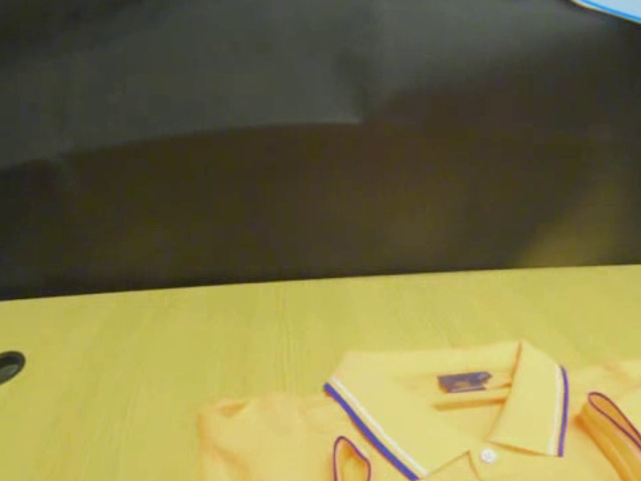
The surface at x=83, y=193 is how far from the camera? Roughly is fine. Spell it out.
Forty-two centimetres.
Checking: how far is the surface at x=373, y=87 from the surface at x=478, y=338? Roughly is fine. Spell it out.
Twenty-eight centimetres.
Which sits further from the lens, the surface at x=63, y=362 or the surface at x=474, y=278?
The surface at x=474, y=278.
Tell me how far into the scene the surface at x=478, y=338 sits, measured from the camera. Roughly is fine. Spell it out.
Thirty-four centimetres.
What distance separates the surface at x=83, y=193 from the surface at x=128, y=262? Roughly is fine. Spell it out.
Ten centimetres.
I'd like the distance from the camera to the surface at x=128, y=262. Roughly is fine. Spell it out.
Forty-five centimetres.
Could you work out the distance between the surface at x=474, y=278 and the surface at x=190, y=122? Roughly is fine. Spell it out.
Thirty-five centimetres.
is the surface at x=373, y=87 further away than 60 centimetres from cam
(yes/no)
No.
